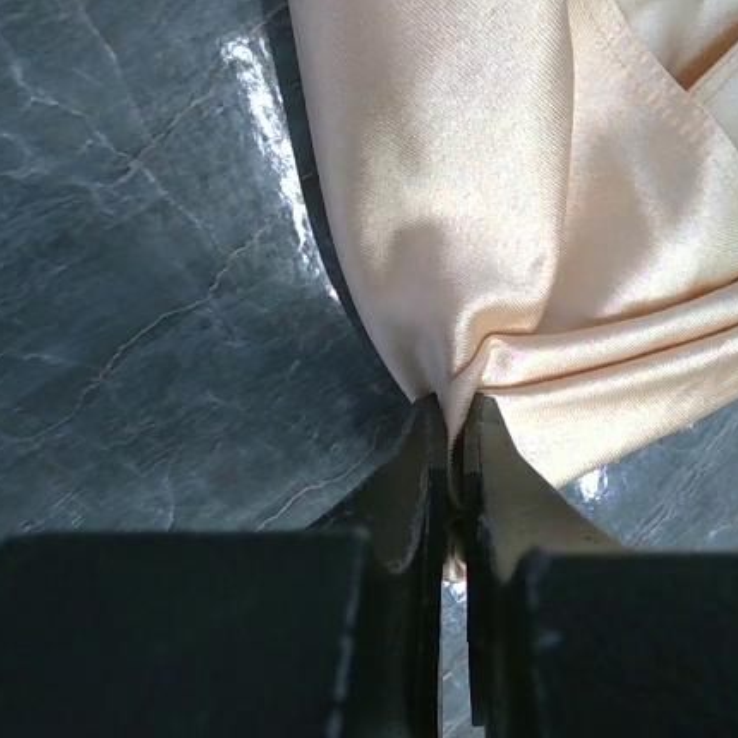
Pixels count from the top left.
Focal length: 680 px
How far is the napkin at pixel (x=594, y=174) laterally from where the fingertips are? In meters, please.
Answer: right by 0.032 m
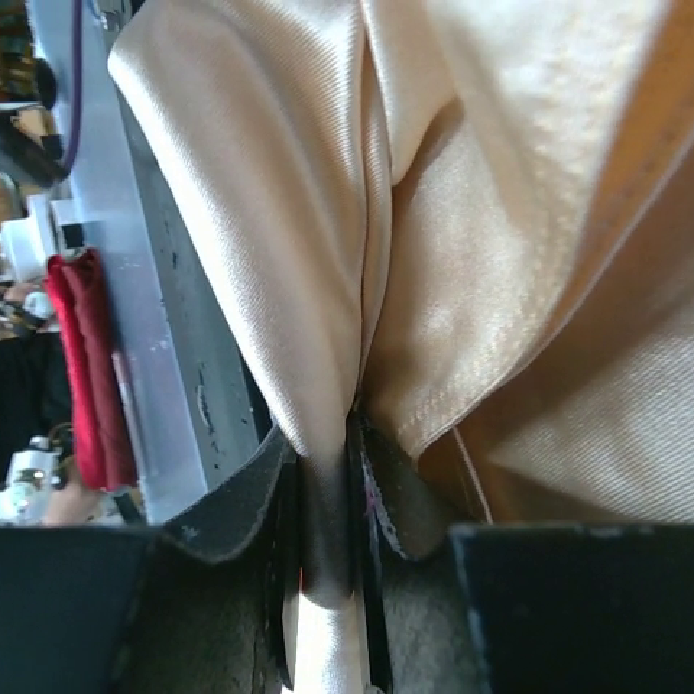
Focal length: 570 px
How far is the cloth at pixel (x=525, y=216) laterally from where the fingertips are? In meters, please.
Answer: right by 0.030 m
